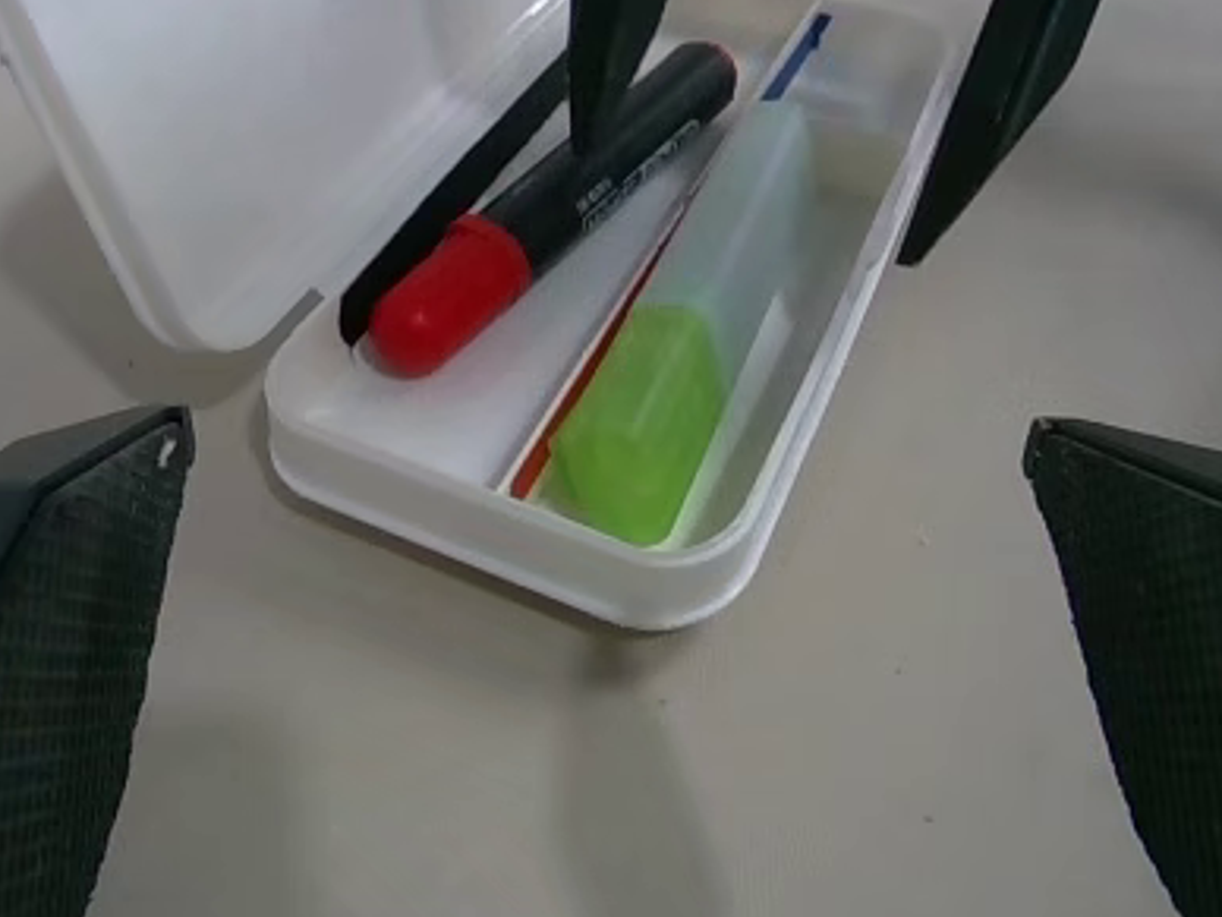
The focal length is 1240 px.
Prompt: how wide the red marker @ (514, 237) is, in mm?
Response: I'd say 14mm.

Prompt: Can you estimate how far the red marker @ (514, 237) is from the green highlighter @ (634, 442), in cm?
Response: That's roughly 4.3cm.

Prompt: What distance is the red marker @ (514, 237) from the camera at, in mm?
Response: 195mm or so.

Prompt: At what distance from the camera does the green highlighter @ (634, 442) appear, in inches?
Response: It's roughly 6.7in from the lens.

